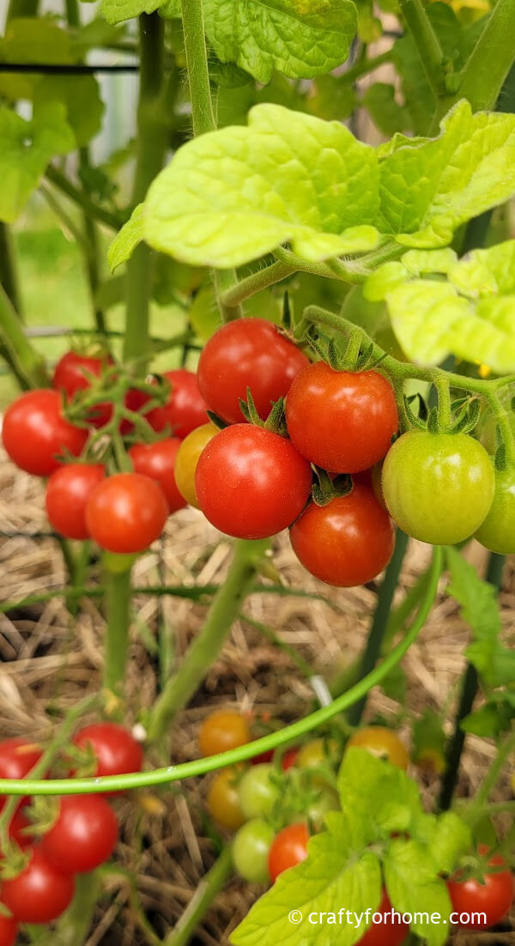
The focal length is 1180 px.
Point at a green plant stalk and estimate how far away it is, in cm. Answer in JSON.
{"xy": [146, 178], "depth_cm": 42.6}
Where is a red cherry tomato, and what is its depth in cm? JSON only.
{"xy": [251, 482], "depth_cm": 28.6}
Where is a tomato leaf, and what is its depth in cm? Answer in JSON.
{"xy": [376, 794], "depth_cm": 36.9}
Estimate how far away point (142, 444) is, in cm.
41.6
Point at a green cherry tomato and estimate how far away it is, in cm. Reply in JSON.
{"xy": [438, 485], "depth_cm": 26.9}
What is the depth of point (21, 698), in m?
0.617
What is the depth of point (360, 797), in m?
0.366
